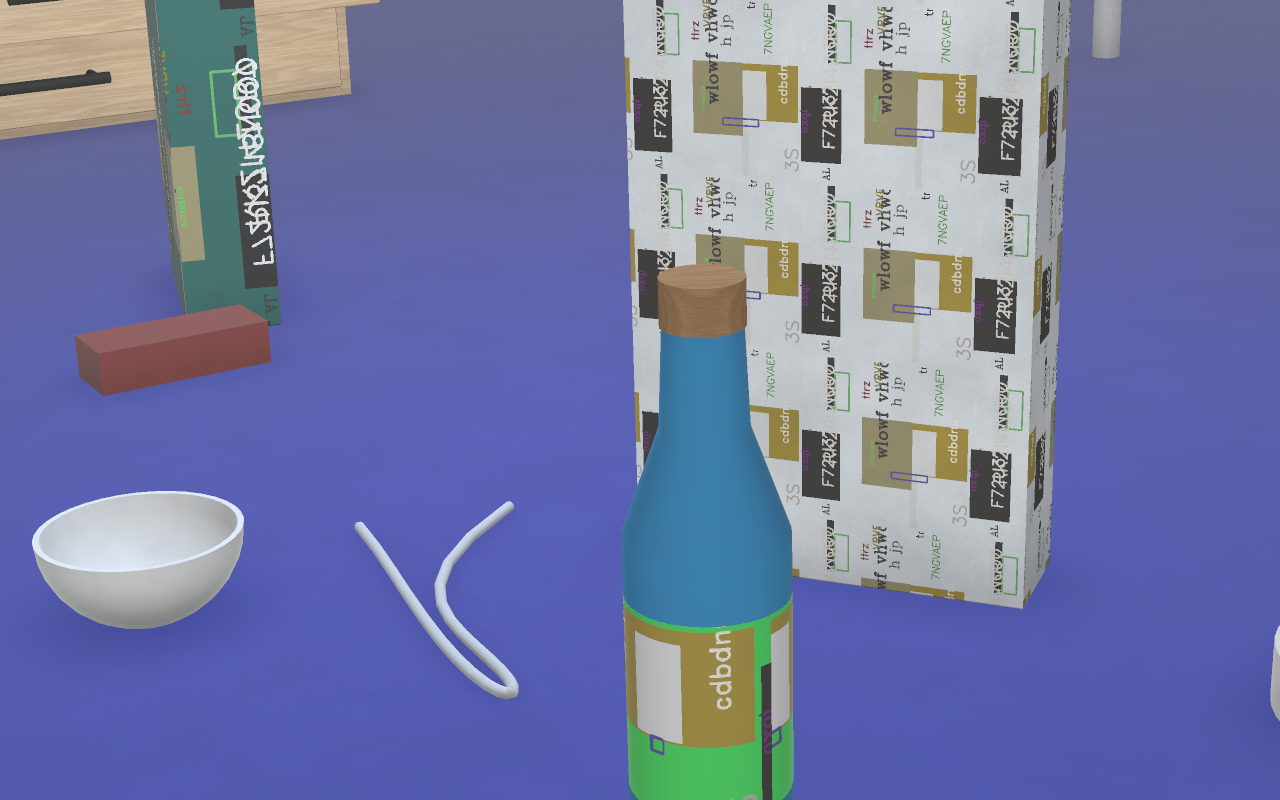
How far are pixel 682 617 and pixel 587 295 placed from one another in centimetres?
79.0

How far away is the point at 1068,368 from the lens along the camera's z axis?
1.350 meters

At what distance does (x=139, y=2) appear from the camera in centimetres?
195.5

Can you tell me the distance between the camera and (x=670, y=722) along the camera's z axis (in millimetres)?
765

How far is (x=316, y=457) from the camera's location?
1239 mm

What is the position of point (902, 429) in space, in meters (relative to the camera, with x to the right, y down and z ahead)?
(0.122, 0.014, 1.018)

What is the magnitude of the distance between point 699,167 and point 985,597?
242 mm

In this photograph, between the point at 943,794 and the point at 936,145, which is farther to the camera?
the point at 936,145

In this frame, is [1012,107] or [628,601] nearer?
[628,601]

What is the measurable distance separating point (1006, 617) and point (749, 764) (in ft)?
0.923

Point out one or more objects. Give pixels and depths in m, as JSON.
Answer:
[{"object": "bottle", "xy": [707, 568], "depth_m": 0.742}]

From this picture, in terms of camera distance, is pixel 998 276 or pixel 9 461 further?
pixel 9 461

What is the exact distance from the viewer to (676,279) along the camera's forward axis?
0.736 m

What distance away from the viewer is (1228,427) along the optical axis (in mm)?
1245

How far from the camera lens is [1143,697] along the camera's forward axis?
0.938 m

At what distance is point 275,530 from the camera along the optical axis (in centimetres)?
113.9

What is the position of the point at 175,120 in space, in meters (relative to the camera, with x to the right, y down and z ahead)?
(-0.300, -0.181, 1.417)

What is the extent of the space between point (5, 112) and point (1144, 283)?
1090 millimetres
